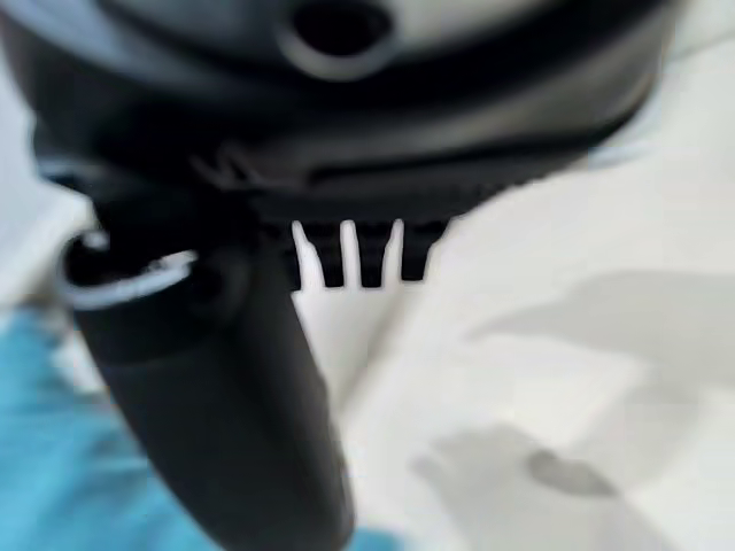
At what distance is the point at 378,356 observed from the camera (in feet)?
1.402

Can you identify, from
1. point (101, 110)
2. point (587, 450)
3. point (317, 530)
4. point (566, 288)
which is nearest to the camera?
point (101, 110)

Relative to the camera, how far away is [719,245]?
21.2cm

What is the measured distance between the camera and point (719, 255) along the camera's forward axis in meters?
0.209

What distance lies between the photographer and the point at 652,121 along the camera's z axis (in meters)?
0.316

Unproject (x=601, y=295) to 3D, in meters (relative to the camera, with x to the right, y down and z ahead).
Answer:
(0.170, 0.006, 0.252)

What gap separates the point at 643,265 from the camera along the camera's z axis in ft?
0.793

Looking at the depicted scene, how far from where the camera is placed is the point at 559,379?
23.7cm

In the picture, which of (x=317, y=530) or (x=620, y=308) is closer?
(x=317, y=530)

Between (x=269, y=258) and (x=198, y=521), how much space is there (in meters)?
0.071

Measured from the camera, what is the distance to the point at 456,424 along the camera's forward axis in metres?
0.276

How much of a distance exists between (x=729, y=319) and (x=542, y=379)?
10.5cm

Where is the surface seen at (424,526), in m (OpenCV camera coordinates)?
(0.040, 0.168, 0.243)

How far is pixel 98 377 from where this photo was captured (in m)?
0.066

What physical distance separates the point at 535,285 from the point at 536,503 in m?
0.171

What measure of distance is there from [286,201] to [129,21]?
0.032 m

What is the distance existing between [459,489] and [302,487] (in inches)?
7.57

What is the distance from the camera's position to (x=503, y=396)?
260mm

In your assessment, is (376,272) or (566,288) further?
(566,288)

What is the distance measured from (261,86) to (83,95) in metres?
0.024

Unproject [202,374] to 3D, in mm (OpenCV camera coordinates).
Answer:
(-31, 17, 67)

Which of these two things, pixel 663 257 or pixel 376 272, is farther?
pixel 663 257

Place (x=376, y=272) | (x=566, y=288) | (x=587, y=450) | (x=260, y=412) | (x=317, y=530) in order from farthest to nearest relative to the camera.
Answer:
(x=566, y=288) → (x=587, y=450) → (x=376, y=272) → (x=317, y=530) → (x=260, y=412)
